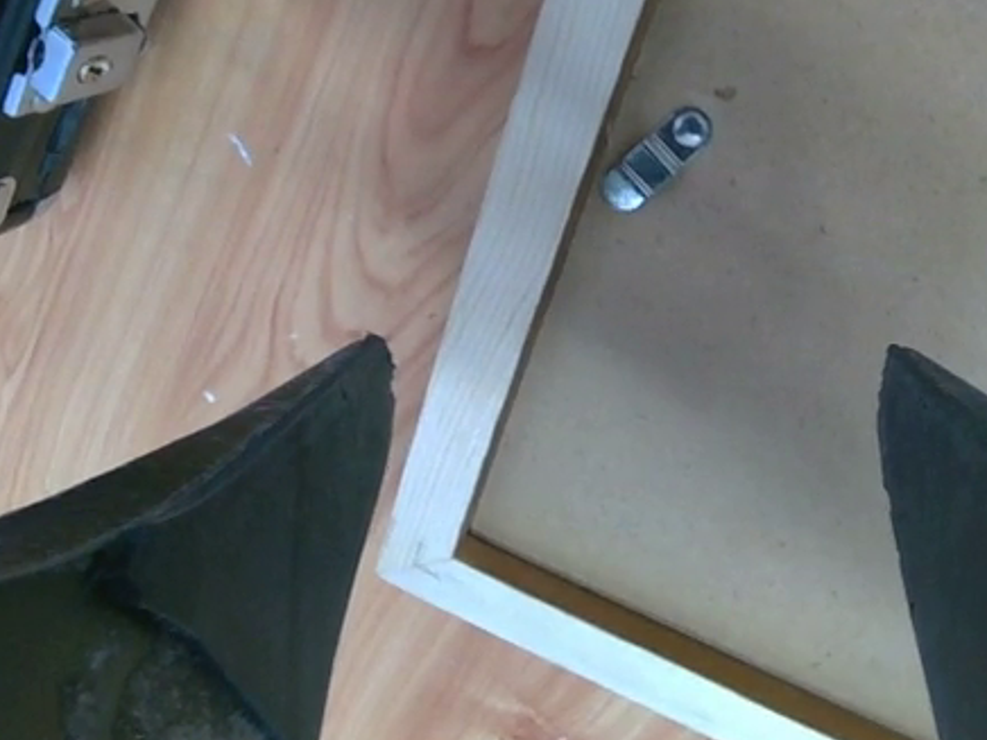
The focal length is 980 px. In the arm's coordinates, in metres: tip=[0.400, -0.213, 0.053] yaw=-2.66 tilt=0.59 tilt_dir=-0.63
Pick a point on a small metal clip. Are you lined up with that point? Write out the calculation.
Small metal clip: pixel (666, 150)
Going straight down, the gripper lands at: (690, 273)
Gap right in the image ≈ -0.004 m
Gap up in the image ≈ 0.025 m
Image right, in the arm's axes = (cos(yaw), sin(yaw)) = (cos(-2.66), sin(-2.66)) = (-0.886, -0.463)
Image up, in the arm's axes = (-sin(yaw), cos(yaw)) = (0.463, -0.886)
Move = gap right * image right + gap up * image up = -0.004 * (-0.886, -0.463) + 0.025 * (0.463, -0.886) = (0.015, -0.020) m
Goal = tip + move = (0.400, -0.213) + (0.015, -0.020) = (0.415, -0.233) m
Length of the move = sqrt(0.015^2 + (-0.020)^2) = 0.025 m
Lined up (within 0.02 m)? 0.025 >= 0.02, so no
